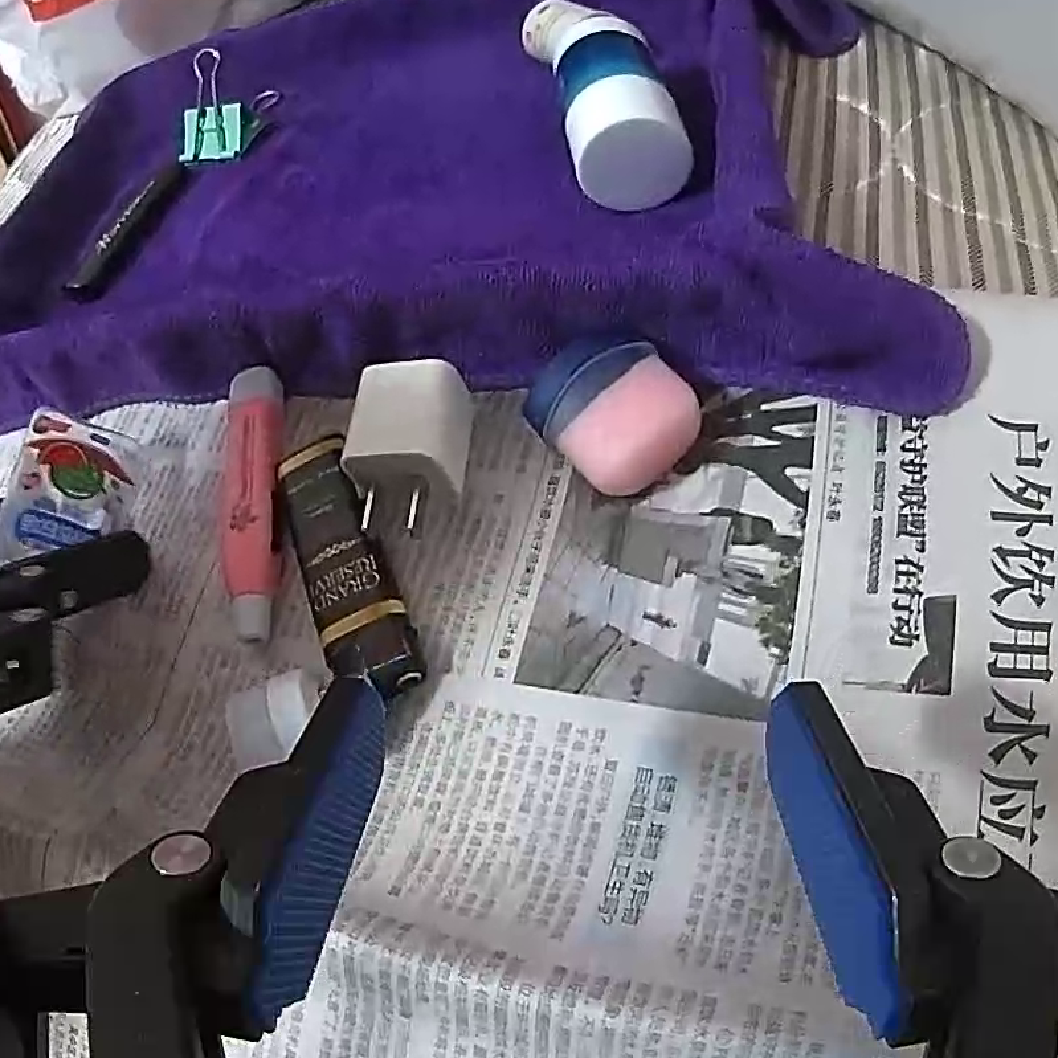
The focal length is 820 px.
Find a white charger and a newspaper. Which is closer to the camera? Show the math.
White charger: pixel (408, 436), depth ≈ 19.3 cm
Newspaper: pixel (956, 648), depth ≈ 15.9 cm
Comparison: 15.9 < 19.3
Answer: newspaper
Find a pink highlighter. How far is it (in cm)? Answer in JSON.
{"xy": [250, 501], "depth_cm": 21.1}
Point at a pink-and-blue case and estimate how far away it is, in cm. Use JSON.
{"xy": [620, 415], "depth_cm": 19.1}
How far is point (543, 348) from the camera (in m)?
0.208
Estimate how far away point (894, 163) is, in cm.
24.4
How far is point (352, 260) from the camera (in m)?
0.265
